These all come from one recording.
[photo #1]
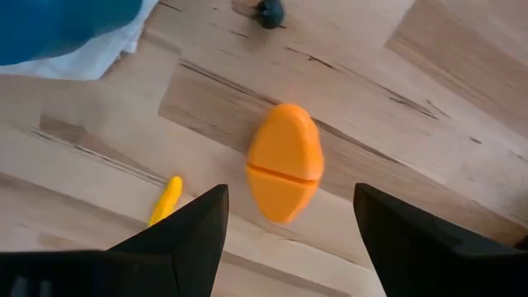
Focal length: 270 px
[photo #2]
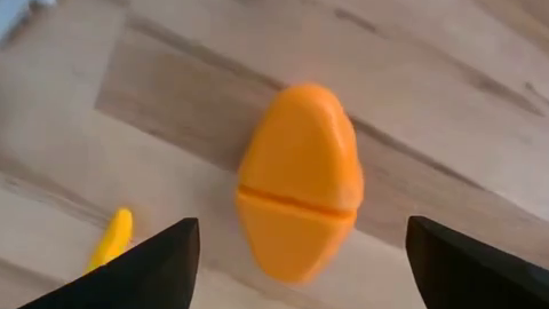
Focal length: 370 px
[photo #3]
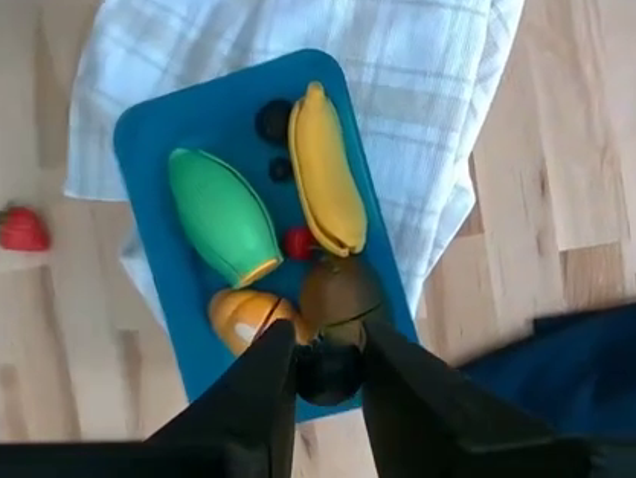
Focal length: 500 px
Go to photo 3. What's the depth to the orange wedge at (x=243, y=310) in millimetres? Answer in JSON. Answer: {"answer_mm": 296}
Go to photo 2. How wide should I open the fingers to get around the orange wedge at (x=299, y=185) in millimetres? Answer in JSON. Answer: {"answer_mm": 43}
